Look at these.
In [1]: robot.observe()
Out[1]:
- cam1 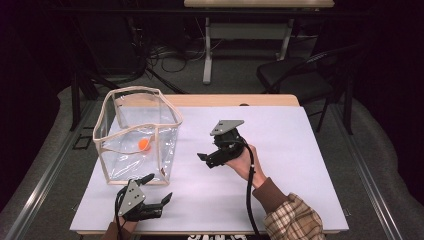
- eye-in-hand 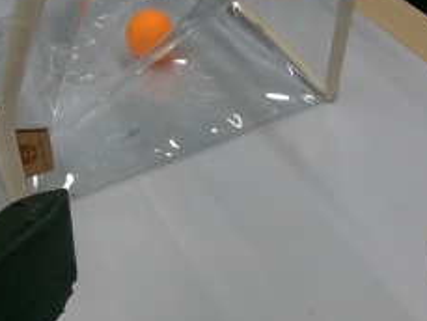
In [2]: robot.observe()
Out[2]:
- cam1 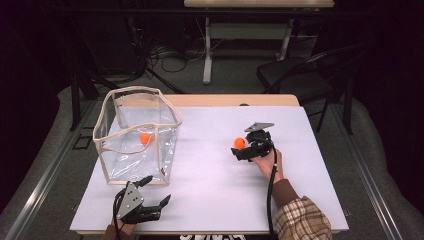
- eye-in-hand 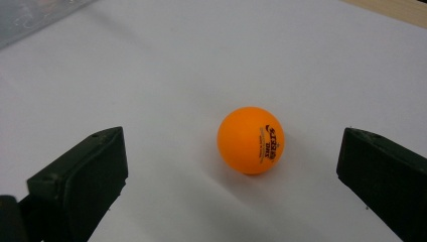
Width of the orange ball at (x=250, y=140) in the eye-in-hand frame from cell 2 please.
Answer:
In reality, the orange ball at (x=250, y=140) in the eye-in-hand frame from cell 2 is 1.5 in wide.
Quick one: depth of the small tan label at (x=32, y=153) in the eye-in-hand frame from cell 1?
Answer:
The depth of the small tan label at (x=32, y=153) in the eye-in-hand frame from cell 1 is 9.1 in.
